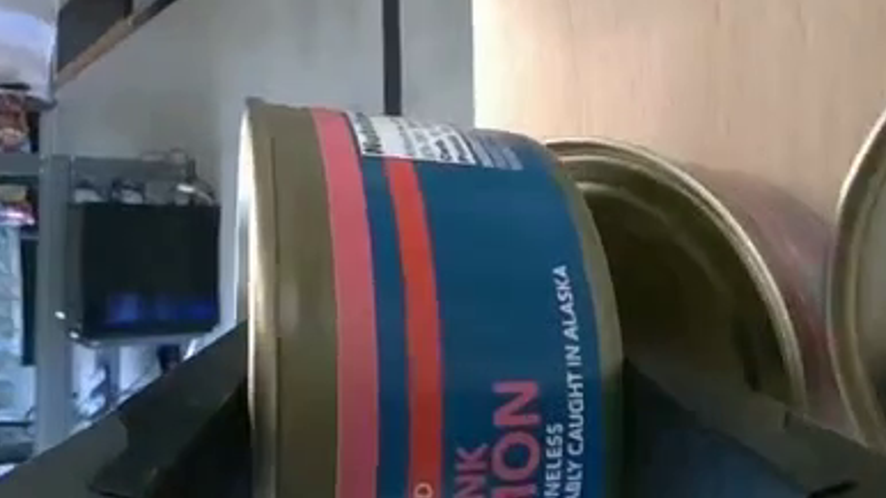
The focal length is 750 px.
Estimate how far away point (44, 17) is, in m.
4.613
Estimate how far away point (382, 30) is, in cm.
191.1
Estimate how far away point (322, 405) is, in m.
0.079
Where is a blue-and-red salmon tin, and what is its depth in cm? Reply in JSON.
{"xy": [425, 288], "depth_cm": 8.4}
